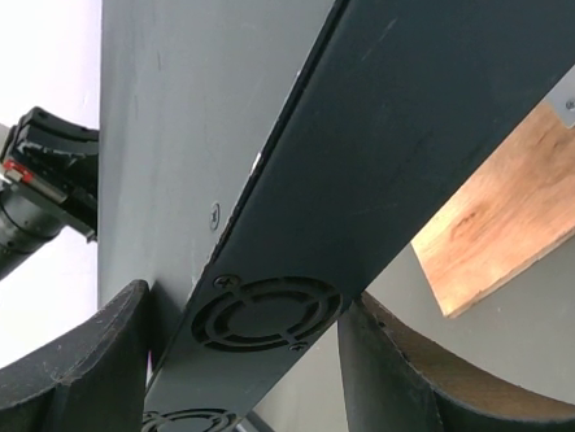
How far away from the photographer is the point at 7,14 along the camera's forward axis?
84.0cm

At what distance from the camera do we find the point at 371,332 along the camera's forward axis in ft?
0.342

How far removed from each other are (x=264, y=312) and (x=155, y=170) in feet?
0.210

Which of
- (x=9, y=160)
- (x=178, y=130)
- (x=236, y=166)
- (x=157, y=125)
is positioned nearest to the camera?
(x=236, y=166)

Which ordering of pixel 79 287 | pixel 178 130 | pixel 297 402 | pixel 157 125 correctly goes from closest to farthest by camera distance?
pixel 178 130
pixel 157 125
pixel 297 402
pixel 79 287

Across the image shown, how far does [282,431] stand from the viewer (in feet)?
2.236

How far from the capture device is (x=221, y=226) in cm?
9.5

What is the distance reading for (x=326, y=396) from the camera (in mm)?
601

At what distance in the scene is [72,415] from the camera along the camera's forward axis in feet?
0.238

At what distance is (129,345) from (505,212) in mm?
362

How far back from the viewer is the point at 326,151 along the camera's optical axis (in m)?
0.082

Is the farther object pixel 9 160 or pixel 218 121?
pixel 9 160

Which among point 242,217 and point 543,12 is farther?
point 242,217

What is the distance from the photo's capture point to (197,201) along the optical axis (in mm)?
110

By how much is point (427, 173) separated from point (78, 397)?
6.9 cm

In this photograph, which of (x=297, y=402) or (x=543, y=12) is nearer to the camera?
(x=543, y=12)

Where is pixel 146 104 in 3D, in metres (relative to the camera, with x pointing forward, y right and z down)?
(0.186, -0.052, -0.041)

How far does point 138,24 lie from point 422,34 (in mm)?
186

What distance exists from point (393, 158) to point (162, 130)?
8.7cm

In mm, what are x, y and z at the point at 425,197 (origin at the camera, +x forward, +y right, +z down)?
(98, 26, -3)

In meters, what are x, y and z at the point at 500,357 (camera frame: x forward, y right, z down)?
(0.405, 0.167, 0.111)

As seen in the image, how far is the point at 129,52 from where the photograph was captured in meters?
0.242

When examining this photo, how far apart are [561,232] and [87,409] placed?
1.189 ft
